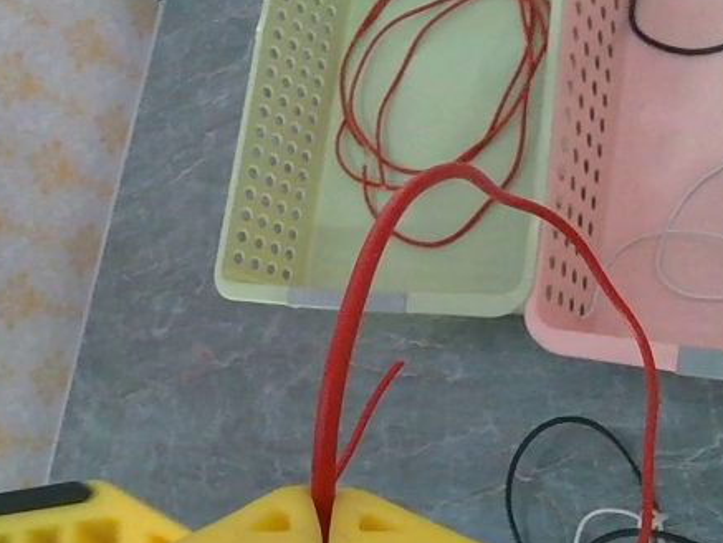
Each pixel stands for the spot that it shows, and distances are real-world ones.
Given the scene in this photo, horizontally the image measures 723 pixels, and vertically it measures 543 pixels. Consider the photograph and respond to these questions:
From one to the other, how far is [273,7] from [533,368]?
0.977 feet

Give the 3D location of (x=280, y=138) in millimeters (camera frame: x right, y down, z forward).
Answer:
(-58, -94, 456)

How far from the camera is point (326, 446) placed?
0.086 meters

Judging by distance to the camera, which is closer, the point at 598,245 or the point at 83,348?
the point at 598,245

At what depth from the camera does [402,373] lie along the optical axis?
420 millimetres

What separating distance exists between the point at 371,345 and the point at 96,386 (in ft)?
0.986

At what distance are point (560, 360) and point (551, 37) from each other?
0.173m

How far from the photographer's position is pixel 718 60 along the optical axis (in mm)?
356

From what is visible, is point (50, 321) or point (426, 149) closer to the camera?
point (426, 149)

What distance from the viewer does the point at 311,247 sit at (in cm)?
47.8

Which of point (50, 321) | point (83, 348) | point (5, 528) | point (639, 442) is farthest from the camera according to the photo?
point (50, 321)

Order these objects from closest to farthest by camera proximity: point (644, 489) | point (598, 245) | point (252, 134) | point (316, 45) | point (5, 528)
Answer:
point (5, 528) < point (644, 489) < point (598, 245) < point (252, 134) < point (316, 45)

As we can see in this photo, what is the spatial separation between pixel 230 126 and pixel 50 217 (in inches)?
9.64

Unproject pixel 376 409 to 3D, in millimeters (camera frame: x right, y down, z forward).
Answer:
(9, 91, 425)

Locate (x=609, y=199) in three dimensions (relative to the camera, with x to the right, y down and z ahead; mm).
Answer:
(139, -40, 370)

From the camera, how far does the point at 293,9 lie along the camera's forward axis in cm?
46.4

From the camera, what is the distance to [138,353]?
56.7 centimetres

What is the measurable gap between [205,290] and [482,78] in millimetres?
275

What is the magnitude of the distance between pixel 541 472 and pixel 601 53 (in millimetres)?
232

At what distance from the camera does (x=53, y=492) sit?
0.149 metres

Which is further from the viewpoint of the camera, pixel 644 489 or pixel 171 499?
pixel 171 499

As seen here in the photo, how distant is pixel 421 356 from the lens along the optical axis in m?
0.417

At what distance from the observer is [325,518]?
8.1 centimetres
